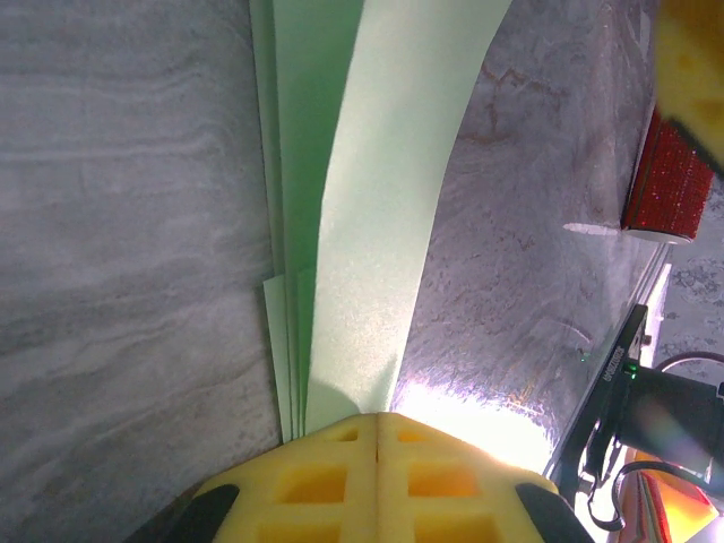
Q1. If I'm the end effector, what's the offset to the green paper at (421, 50) from my fingertips in centimeters? A rough figure will do.
A1. Right by 1 cm, up by 7 cm, forward by 3 cm

